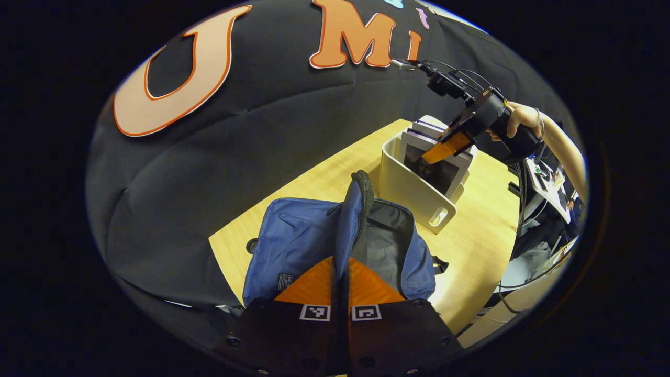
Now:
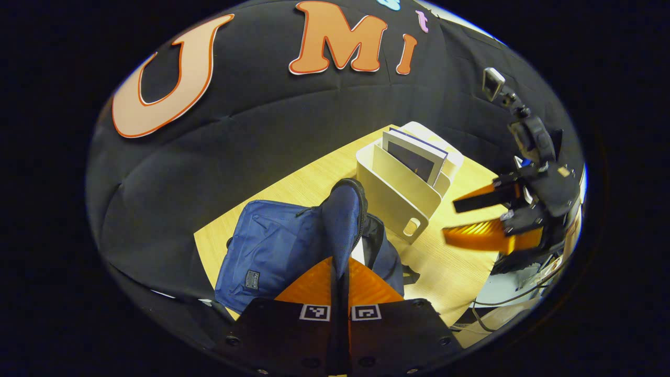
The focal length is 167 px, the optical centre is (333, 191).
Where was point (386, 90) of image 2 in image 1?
[396, 85]
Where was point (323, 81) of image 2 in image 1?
[341, 76]
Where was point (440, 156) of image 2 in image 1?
moved
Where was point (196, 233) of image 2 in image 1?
[211, 238]
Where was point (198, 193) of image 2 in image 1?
[213, 194]
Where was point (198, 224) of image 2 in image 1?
[213, 228]
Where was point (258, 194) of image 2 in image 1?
[277, 193]
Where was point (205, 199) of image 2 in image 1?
[221, 201]
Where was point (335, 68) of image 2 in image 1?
[351, 63]
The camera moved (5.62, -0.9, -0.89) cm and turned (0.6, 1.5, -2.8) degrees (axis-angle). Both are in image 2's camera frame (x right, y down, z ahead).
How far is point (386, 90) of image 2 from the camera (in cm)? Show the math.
Match in image 1: (396, 85)
Lens distortion: too large to triangulate
Depth by eye ~ 58.1 cm
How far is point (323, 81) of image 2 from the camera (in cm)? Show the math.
Match in image 1: (341, 76)
Lens distortion: too large to triangulate
Depth by eye ~ 38.1 cm
